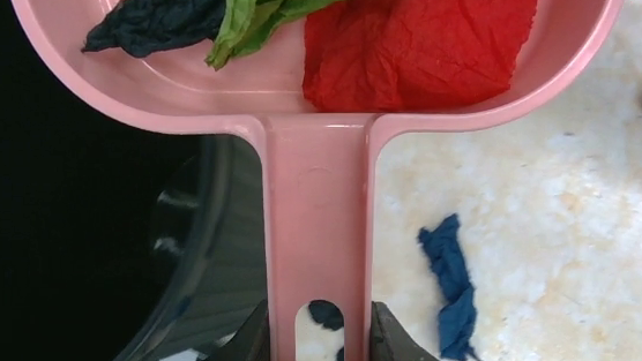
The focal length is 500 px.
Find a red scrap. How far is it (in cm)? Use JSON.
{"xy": [412, 47], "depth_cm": 12.2}
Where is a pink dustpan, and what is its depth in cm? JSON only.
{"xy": [162, 93], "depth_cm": 13.7}
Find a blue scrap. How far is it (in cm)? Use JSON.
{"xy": [440, 241], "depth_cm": 42.9}
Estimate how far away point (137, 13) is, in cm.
12.7
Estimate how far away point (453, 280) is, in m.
0.42
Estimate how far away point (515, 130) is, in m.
0.43
